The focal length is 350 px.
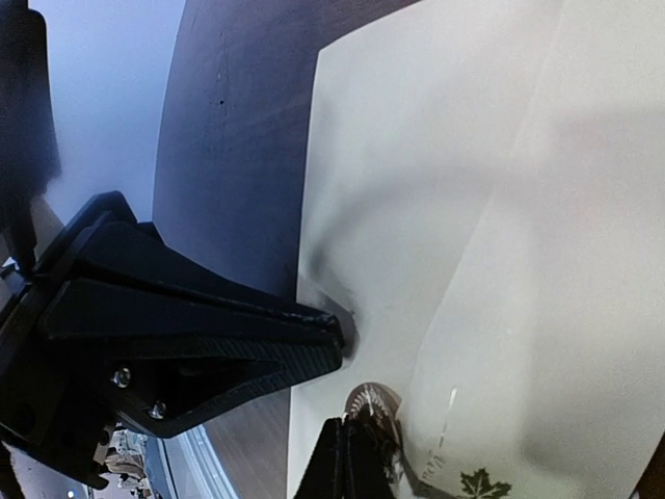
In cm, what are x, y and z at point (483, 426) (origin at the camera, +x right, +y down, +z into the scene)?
(3.1, 3.8, 6.4)

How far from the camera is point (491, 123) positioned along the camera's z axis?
0.063 metres

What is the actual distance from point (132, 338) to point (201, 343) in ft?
0.057

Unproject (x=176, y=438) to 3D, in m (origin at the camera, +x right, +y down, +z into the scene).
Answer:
(-0.237, 0.279, 0.428)

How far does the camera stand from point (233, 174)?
18.2 cm

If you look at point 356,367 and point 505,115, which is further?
point 356,367

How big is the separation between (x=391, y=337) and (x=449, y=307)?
0.060 feet

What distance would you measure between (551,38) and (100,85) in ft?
2.169

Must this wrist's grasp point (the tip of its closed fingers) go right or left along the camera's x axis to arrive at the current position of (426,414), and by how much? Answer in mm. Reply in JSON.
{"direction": "right", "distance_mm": 19}

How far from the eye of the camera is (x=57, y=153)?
455mm

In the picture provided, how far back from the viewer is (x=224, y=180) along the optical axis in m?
0.194

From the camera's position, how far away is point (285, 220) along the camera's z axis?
0.433 feet

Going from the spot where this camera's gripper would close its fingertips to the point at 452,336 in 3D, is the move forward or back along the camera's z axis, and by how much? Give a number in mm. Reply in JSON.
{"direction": "back", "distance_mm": 21}

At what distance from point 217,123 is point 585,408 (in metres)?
0.233

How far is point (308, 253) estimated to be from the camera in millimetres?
115

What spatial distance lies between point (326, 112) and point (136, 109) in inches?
22.33

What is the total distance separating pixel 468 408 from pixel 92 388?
0.329 feet

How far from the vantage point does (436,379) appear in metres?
0.073

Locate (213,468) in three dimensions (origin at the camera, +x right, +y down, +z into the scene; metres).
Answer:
(-0.110, 0.195, 0.256)

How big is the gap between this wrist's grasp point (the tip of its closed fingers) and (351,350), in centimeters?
2.6

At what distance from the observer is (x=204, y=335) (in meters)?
0.079

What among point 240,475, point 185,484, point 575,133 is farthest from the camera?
point 185,484

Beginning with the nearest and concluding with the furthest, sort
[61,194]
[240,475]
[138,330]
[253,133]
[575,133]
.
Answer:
1. [575,133]
2. [138,330]
3. [253,133]
4. [240,475]
5. [61,194]

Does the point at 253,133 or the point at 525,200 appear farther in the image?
the point at 253,133

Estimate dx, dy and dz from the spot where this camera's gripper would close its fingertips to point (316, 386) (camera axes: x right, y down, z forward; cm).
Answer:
(-0.9, -0.9, 1.9)

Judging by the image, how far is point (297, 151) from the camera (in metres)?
0.125

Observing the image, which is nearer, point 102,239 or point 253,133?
point 102,239
